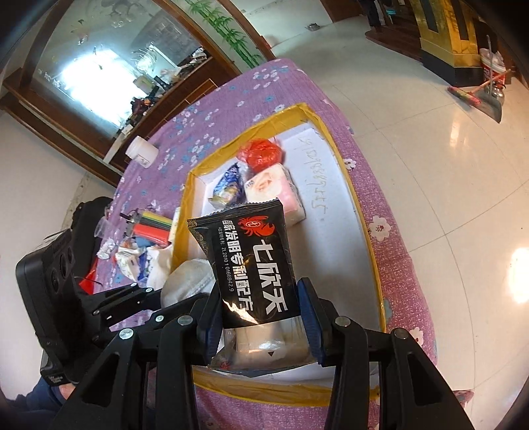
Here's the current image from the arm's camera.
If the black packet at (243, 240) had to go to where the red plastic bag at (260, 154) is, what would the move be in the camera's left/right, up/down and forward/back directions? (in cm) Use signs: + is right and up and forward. [1.0, 10.3, 12.1]
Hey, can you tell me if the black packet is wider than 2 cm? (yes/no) yes
